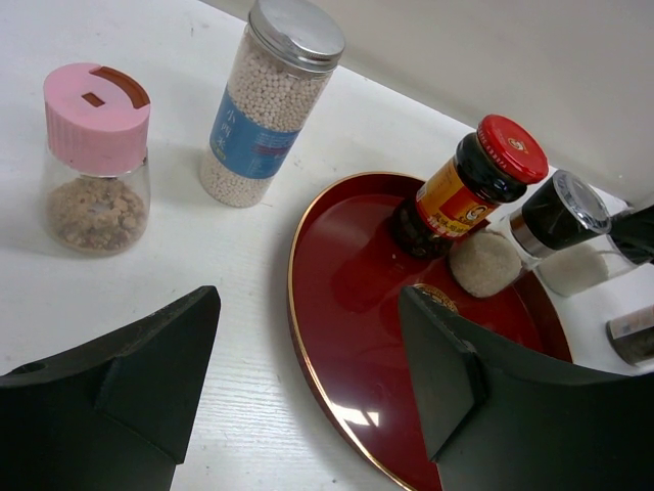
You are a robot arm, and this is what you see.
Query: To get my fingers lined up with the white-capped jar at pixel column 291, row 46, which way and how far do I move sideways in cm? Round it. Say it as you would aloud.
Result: Left by one centimetre.
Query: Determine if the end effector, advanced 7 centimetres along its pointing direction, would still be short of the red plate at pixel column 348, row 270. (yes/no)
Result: Yes.
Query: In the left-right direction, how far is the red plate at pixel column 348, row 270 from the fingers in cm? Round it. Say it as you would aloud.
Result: Right by three centimetres.
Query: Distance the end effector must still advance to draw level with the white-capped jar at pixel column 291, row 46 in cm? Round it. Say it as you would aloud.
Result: Fourteen centimetres.
